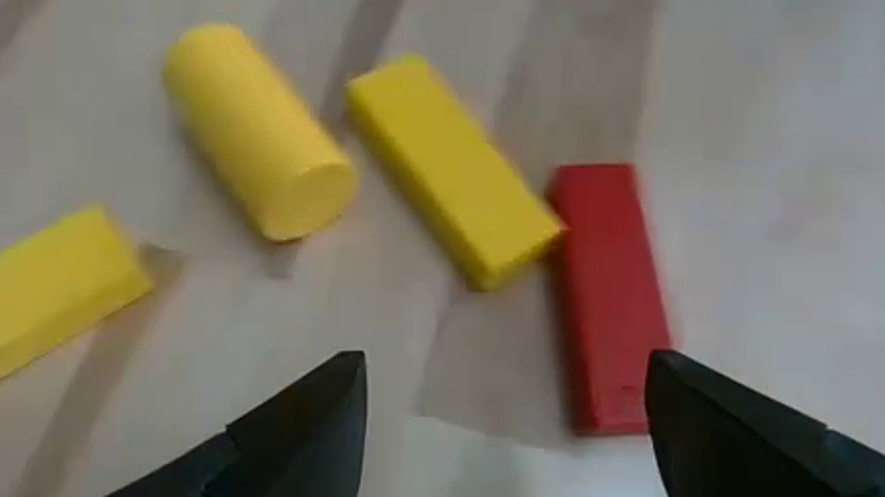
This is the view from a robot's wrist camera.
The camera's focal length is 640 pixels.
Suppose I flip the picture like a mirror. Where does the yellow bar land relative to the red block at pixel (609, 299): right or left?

right

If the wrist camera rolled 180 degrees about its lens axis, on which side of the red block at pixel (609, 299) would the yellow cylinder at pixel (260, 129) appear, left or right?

right

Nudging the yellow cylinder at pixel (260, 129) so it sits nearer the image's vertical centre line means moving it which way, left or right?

right

